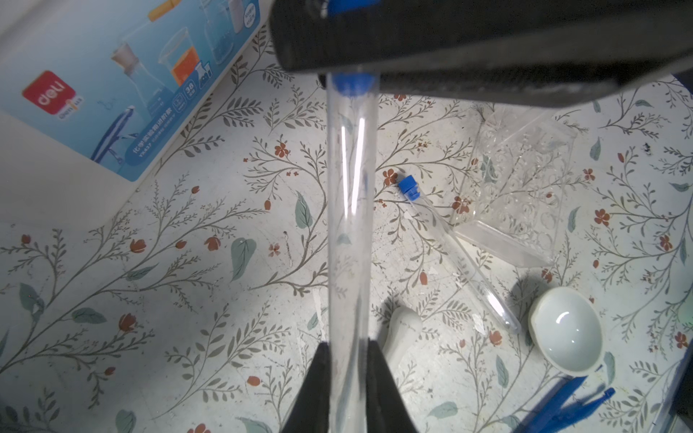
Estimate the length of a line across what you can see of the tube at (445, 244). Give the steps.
True span ≈ 16.1 cm
Opposite edges: (400, 182), (510, 333)
Span in pixels = √((510 - 400)² + (333 - 182)²) = 187 px
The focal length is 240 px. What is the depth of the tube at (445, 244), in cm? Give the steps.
Depth = focal length × true span / span in pixels = 240 × 16.1 / 187 = 20.7 cm
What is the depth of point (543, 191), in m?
0.258
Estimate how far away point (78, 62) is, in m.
0.119
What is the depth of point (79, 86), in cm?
12.4
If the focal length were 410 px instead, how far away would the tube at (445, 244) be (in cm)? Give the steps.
Depth = focal length × true span / span in pixels = 410 × 16.1 / 187 = 35.3 cm
